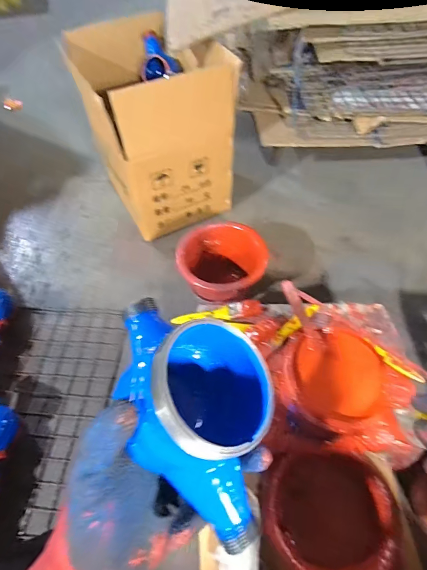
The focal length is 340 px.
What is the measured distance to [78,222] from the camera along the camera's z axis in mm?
1069

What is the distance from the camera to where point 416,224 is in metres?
1.026

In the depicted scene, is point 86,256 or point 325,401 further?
point 86,256

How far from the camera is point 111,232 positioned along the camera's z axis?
1.044 m

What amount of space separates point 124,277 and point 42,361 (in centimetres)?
30.7

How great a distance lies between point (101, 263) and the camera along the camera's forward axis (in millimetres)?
1002

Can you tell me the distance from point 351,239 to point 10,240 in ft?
3.454

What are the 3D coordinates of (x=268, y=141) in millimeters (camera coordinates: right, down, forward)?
(156, -408, 965)

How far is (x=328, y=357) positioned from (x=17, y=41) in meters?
2.327

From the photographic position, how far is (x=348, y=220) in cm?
101.5

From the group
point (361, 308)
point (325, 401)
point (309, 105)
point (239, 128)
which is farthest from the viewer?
point (239, 128)

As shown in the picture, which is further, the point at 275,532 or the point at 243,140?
the point at 243,140

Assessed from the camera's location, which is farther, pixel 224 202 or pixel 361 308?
pixel 224 202

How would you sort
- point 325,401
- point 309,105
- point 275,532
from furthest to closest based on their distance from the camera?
point 309,105, point 275,532, point 325,401

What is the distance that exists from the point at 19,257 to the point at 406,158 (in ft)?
4.415

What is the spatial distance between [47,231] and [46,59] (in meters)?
1.253

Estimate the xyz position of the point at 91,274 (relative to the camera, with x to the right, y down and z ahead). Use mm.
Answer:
(-353, -29, 985)

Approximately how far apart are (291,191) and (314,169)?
0.500 feet

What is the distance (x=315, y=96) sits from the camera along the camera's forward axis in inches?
39.36

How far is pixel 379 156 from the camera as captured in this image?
124.6cm

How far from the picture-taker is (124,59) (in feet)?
3.137

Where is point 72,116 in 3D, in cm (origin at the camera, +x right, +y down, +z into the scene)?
(-70.4, -83.8, 169.4)

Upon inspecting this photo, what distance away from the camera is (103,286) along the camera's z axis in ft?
3.204
